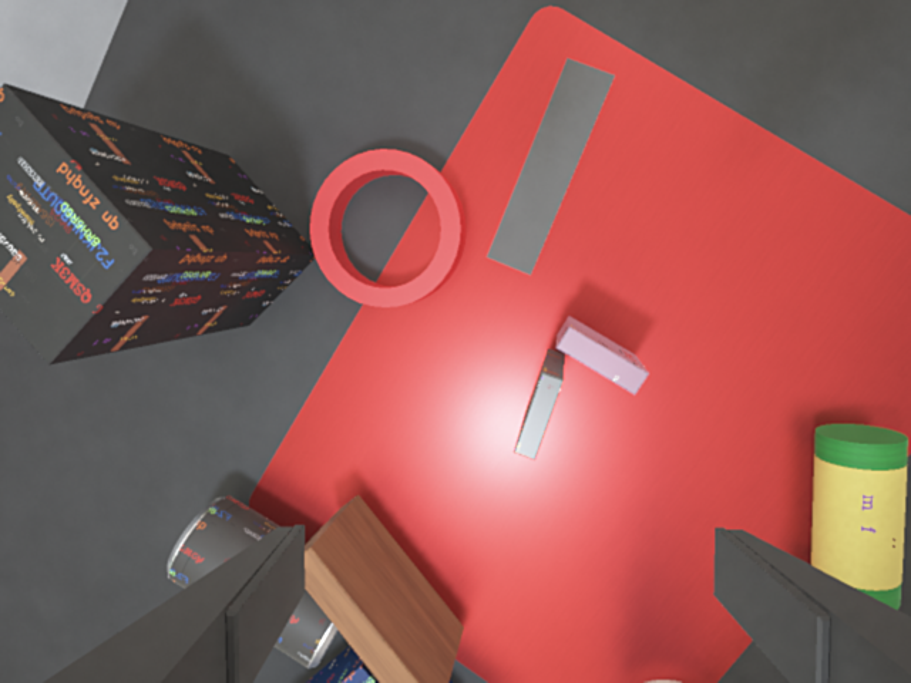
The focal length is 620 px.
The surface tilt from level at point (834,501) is 53°.
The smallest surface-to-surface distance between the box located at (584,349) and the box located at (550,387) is 0.009 meters.
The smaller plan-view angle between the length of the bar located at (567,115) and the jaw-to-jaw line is 68°.
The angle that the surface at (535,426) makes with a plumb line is 90°.
